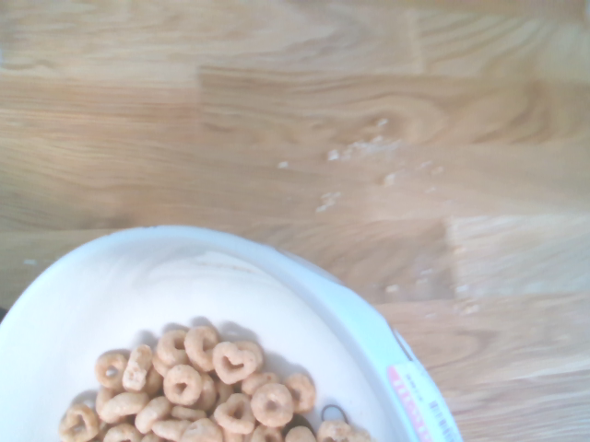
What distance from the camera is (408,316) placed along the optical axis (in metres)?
0.32

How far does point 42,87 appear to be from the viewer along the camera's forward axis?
302 millimetres

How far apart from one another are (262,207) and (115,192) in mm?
78

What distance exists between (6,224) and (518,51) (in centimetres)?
34.5

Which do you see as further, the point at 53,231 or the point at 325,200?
the point at 325,200

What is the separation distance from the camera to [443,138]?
0.36 m

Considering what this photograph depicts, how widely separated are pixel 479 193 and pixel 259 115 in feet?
0.49

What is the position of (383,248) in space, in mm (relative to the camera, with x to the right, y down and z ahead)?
(51, 19, 328)

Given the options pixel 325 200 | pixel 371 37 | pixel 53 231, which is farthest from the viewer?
pixel 371 37

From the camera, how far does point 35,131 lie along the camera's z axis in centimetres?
29.3

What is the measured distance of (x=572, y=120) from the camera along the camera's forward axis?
1.297 ft

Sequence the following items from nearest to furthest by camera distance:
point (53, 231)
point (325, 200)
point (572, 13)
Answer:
point (53, 231) < point (325, 200) < point (572, 13)

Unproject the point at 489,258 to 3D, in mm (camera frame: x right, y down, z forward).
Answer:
(119, 26, 346)

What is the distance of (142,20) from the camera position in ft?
1.08

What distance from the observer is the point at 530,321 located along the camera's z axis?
34.1 centimetres

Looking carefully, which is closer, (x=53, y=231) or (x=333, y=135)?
(x=53, y=231)

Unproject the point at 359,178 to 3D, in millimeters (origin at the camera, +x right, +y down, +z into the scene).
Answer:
(38, -23, 337)

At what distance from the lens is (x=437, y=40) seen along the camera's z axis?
0.38m

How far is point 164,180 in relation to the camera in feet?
1.00

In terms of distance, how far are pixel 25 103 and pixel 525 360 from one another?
12.40 inches

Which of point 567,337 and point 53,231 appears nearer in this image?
point 53,231

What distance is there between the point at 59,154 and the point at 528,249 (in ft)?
0.93

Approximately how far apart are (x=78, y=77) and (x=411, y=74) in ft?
0.67
